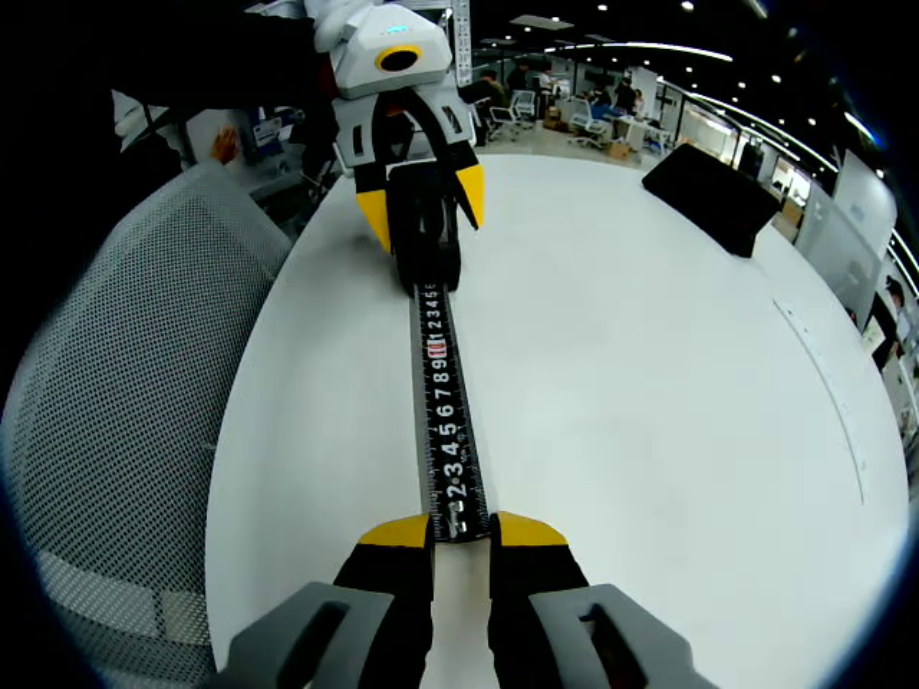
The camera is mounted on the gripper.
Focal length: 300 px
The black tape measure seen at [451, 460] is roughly 2.3 centimetres across.
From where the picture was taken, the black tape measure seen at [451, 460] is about 13.0 centimetres away.
